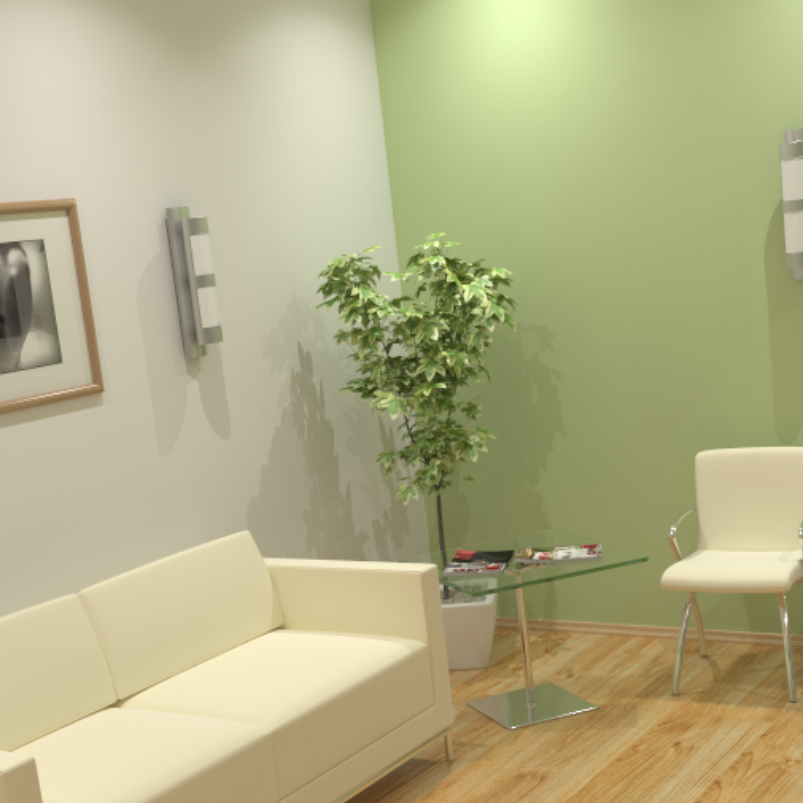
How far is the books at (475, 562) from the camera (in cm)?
550.9
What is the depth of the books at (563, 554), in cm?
548.8
